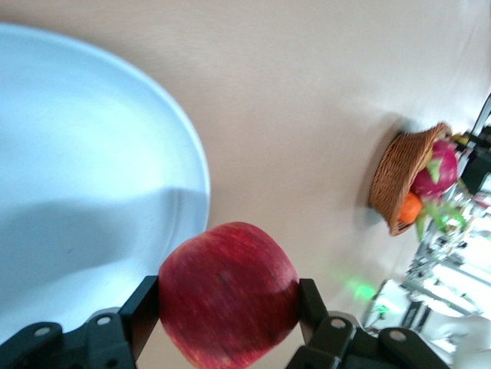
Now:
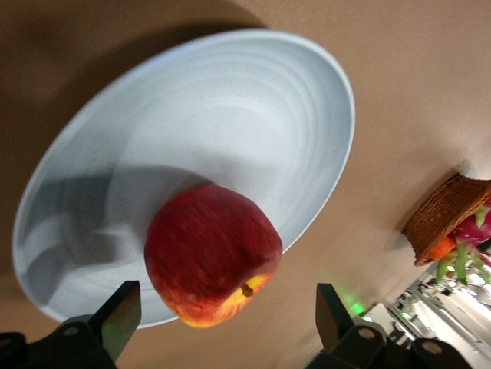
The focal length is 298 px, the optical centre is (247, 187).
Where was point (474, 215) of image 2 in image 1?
[427, 171]
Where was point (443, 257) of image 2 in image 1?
[416, 220]
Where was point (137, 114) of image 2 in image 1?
out of view
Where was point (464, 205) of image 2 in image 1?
[411, 162]
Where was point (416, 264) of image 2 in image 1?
[391, 234]
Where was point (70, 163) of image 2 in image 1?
out of view
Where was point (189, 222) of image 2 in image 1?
moved
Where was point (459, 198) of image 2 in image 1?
[405, 157]
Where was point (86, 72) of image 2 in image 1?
out of view
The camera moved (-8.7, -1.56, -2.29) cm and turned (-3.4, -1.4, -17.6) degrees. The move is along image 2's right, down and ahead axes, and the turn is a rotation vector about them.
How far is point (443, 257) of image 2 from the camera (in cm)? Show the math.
In image 1: (416, 220)
Lens distortion: small
Corrected for the turn = (416, 220) rotated by (3.4, 1.4, 17.6) degrees = (409, 254)
Parallax in x = 409 - 443 = -34 px
Pixels from centre = 409 - 247 = 162 px
Depth = (focal length · move right - pixels from centre · move ahead) / parallax = (298 · (-8.7) - 162 · (-2.29)) / (-34) = (-2592.6 - (-370.98)) / (-34) = -2221.62 / (-34) = 65.3 cm
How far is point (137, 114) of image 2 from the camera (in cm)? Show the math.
In image 1: out of view, so can't triangulate
Depth ≈ 12.3 cm
